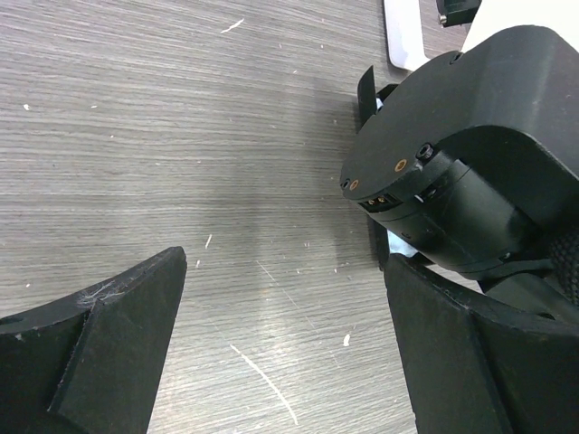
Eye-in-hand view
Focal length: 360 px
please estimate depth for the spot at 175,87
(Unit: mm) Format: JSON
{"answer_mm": 254}
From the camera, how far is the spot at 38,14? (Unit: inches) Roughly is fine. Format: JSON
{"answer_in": 9}
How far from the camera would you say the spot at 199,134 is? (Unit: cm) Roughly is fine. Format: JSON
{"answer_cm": 26}
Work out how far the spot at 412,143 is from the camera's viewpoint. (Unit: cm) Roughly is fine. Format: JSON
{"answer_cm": 10}
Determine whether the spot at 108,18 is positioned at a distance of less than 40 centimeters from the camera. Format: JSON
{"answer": true}
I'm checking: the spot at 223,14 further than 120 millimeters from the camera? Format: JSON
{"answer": true}
